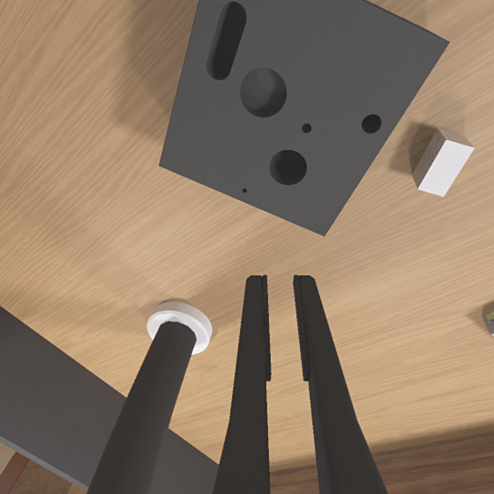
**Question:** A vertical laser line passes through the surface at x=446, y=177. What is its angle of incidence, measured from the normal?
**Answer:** 0 deg.

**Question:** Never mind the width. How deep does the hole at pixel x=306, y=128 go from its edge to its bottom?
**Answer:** 6 mm.

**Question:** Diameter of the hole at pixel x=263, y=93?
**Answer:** 34 mm.

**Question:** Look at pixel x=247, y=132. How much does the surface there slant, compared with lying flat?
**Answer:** 0 deg.

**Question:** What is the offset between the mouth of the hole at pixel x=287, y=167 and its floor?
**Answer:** 25 mm.

